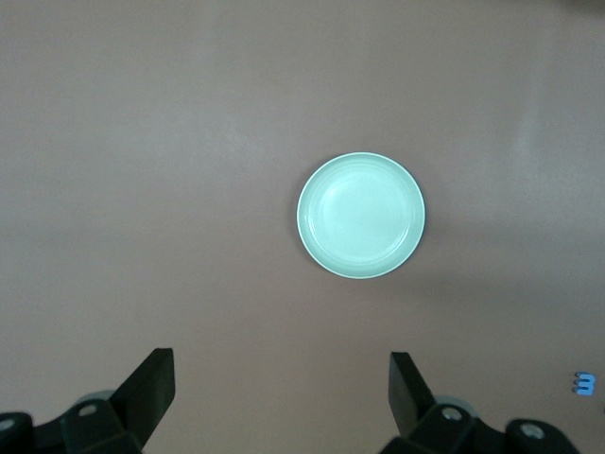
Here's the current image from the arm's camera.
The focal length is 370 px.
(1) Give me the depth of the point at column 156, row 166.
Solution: ~61.6 centimeters
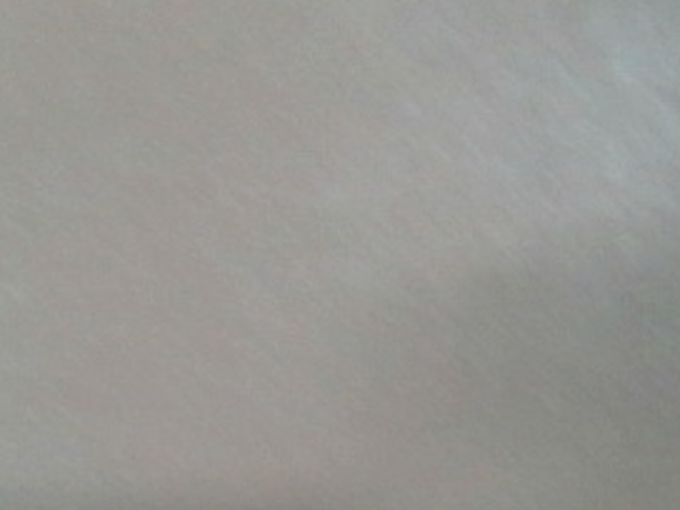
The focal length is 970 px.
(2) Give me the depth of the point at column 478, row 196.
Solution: ~16.9 centimeters
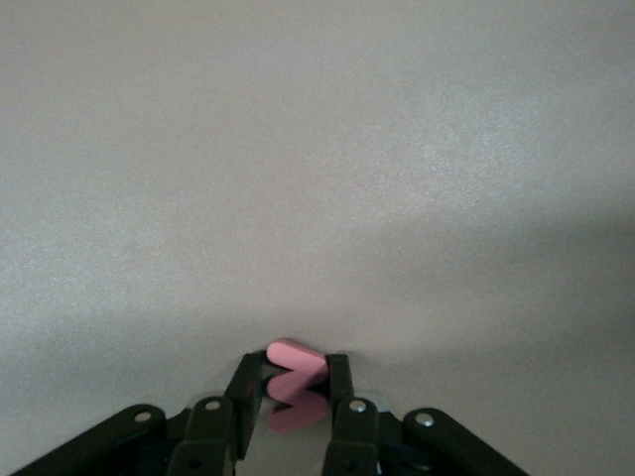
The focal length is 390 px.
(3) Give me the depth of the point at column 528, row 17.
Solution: ~16.3 centimeters
